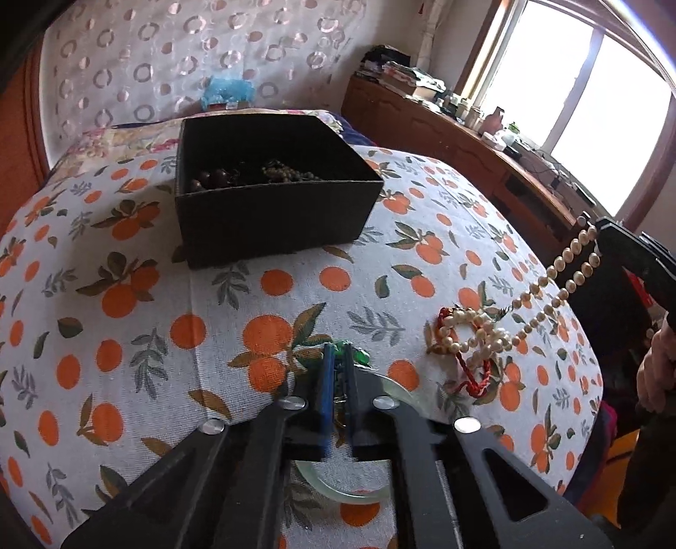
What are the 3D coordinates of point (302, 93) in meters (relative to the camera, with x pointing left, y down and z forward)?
(0.272, -1.499, 1.583)

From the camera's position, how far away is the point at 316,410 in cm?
7.7

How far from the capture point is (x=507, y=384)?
0.159 meters

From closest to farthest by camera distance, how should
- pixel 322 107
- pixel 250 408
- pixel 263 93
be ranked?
pixel 250 408
pixel 263 93
pixel 322 107

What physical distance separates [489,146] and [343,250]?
136.1 cm

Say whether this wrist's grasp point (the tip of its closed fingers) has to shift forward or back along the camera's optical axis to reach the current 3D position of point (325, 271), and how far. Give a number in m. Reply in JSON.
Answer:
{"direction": "forward", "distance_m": 0.044}

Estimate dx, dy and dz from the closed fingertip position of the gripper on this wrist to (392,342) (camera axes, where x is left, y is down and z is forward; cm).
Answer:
(-3.4, -0.1, 2.5)

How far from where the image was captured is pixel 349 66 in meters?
1.540

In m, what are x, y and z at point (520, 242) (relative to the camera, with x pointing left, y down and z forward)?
(-0.274, -0.068, 0.316)

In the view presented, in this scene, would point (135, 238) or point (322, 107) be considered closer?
point (135, 238)

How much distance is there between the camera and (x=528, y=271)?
0.272 metres

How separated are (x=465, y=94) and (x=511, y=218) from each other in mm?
1118

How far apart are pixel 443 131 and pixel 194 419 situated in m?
1.604

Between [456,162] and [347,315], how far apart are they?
1416mm

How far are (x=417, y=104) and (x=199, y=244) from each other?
169.8cm

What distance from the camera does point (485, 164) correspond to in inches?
41.88

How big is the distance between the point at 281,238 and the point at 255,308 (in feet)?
0.157

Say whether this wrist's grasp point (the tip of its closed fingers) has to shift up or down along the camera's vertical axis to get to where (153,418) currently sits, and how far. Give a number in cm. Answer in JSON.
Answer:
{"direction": "down", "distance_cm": 2.9}

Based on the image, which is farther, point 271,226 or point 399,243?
point 399,243

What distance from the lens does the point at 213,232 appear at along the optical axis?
0.424ft

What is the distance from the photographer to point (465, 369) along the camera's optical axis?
14.9 cm

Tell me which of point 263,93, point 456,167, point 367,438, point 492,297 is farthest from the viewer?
point 263,93

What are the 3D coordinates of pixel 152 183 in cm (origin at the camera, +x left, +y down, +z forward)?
(17.2, -9.7, 18.2)

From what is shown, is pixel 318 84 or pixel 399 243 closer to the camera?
pixel 399 243

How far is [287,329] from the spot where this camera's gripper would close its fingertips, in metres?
0.032

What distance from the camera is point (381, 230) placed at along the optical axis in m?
0.220

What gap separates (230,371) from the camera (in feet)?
0.389
